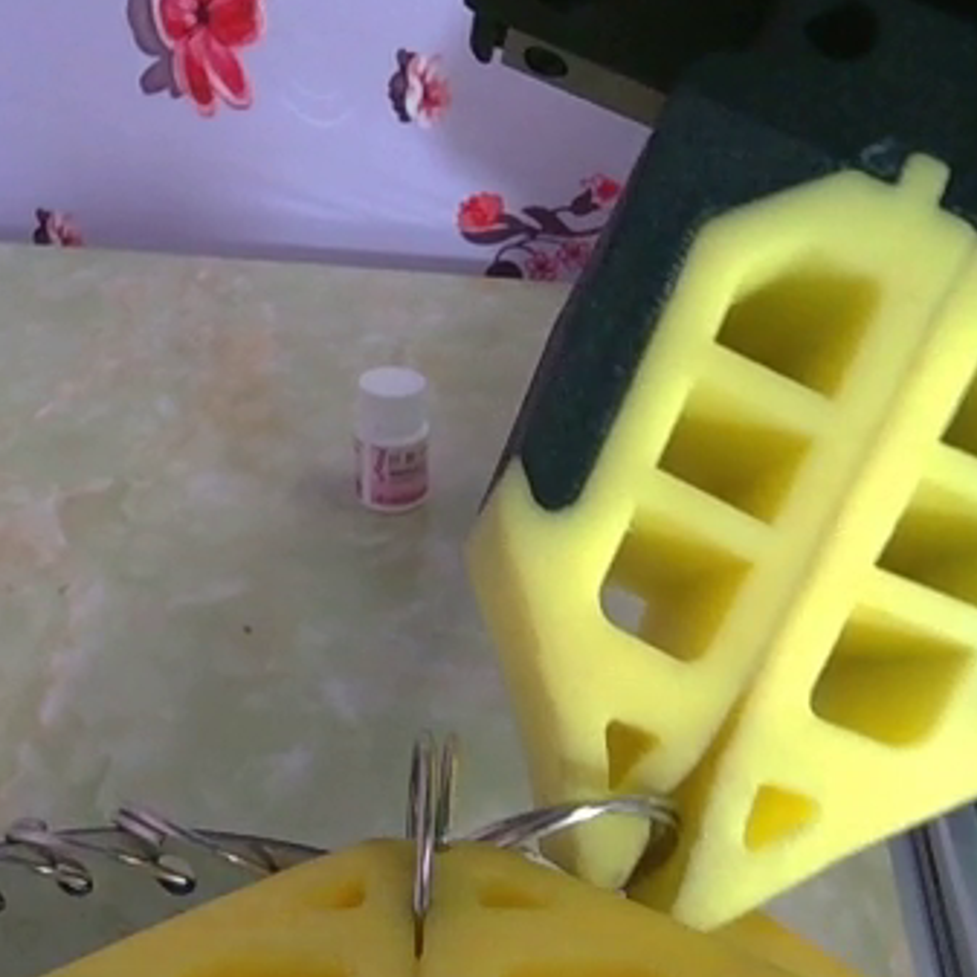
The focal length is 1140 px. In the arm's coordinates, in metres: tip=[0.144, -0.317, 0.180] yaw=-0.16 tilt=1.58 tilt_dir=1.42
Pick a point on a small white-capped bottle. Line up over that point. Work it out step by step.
Small white-capped bottle: pixel (392, 439)
Where the gripper would land: below the image
Offset right in the image ≈ -0.016 m
Offset up in the image ≈ 0.321 m
Image right, in the arm's axes = (cos(yaw), sin(yaw)) = (cos(-0.16), sin(-0.16)) = (0.987, -0.159)
Image up, in the arm's axes = (-sin(yaw), cos(yaw)) = (0.159, 0.987)
Move = offset right × image right + offset up × image up = -0.016 × (0.987, -0.159) + 0.321 × (0.159, 0.987) = (0.035, 0.319) m
Target = tip + move = (0.144, -0.317) + (0.035, 0.319) = (0.179, 0.002) m
Length of the move = √(0.035² + 0.319²) = 0.321 m
Lined up already (within 0.02 m)? 0.321 ≥ 0.02, so no
